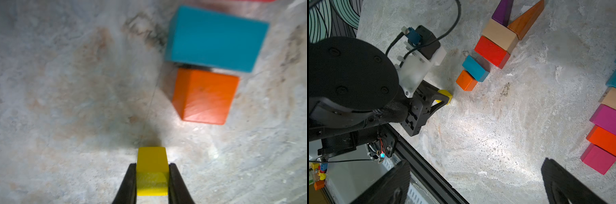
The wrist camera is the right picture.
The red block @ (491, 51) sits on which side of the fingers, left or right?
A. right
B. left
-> A
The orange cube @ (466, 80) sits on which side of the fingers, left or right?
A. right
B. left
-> B
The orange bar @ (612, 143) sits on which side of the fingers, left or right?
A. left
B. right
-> B
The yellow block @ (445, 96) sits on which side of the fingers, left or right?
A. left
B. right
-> A
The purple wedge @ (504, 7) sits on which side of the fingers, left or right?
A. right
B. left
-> A
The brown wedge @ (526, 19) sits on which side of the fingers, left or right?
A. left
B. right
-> B
